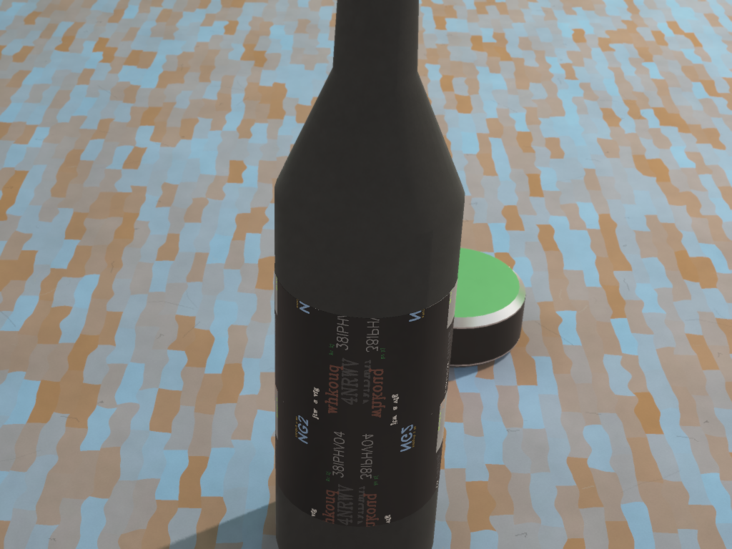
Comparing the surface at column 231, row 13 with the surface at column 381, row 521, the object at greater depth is the surface at column 231, row 13.
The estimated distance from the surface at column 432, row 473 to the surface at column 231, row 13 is 0.740 meters.
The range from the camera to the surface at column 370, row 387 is 0.486 meters.
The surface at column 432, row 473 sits 0.534 meters from the camera.
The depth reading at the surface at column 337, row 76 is 0.447 meters.
